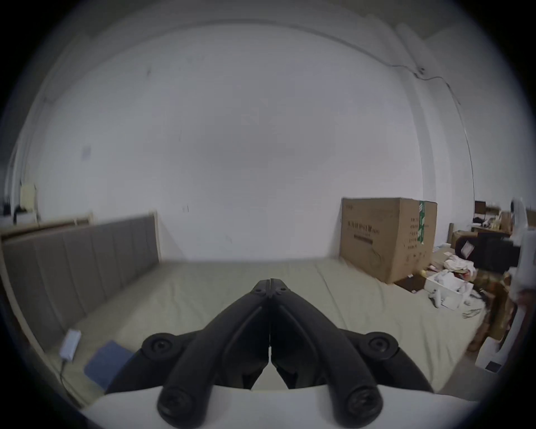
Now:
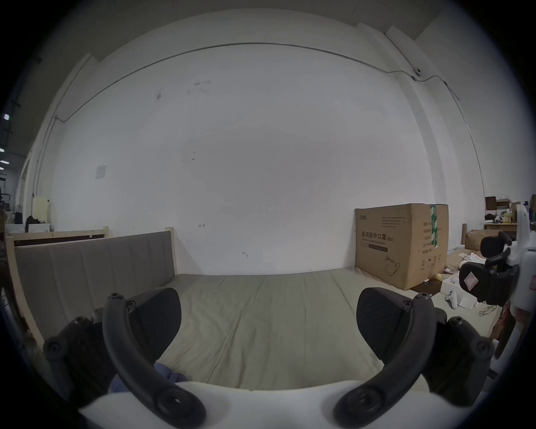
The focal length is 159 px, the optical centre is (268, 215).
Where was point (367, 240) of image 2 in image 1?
[352, 231]
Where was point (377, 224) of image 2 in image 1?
[364, 216]
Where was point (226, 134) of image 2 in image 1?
[214, 116]
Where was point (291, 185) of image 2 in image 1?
[278, 171]
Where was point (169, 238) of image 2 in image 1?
[153, 222]
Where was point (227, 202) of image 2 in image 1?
[212, 186]
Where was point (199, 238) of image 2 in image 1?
[182, 223]
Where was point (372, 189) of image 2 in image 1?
[361, 180]
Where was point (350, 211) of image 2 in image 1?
[337, 200]
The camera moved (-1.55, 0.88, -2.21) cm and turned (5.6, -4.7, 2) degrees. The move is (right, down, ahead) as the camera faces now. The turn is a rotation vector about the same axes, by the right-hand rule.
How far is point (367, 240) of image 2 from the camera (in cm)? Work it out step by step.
Same point in image 1: (352, 231)
Lens distortion: too large to triangulate
Depth ≈ 105.0 cm
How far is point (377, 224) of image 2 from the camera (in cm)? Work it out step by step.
Same point in image 1: (364, 216)
Lens distortion: too large to triangulate
Depth ≈ 92.6 cm
